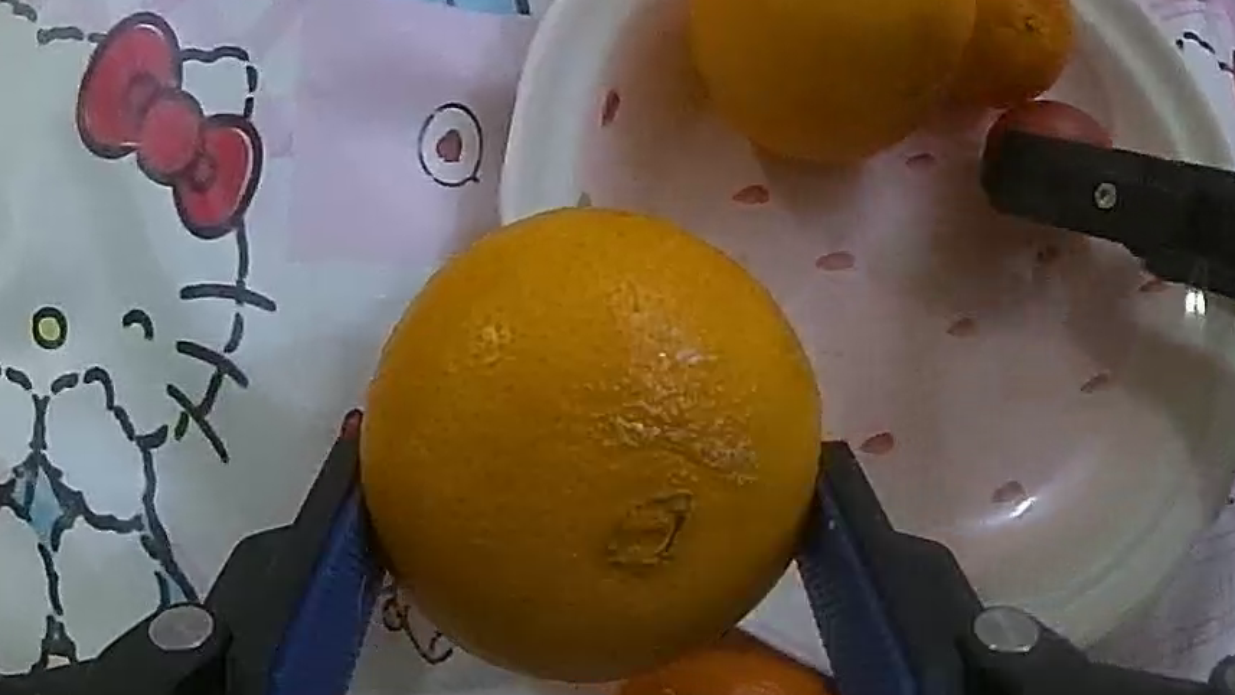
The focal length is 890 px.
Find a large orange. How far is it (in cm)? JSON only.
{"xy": [588, 423], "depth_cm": 9.3}
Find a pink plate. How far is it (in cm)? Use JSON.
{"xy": [1045, 410], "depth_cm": 19.7}
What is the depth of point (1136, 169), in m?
0.160
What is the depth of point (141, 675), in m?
0.066
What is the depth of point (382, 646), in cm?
15.7
